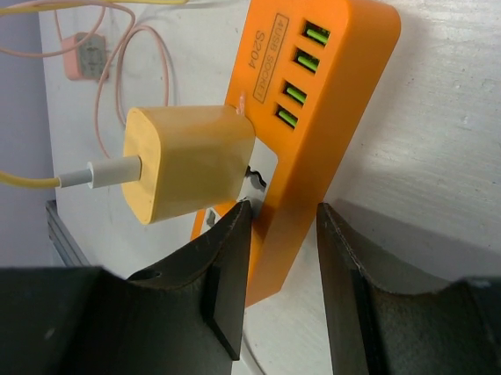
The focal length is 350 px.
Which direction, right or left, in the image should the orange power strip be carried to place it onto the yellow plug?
Left
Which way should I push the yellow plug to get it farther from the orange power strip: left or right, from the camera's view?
Left
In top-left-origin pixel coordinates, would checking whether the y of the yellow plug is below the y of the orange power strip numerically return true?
No
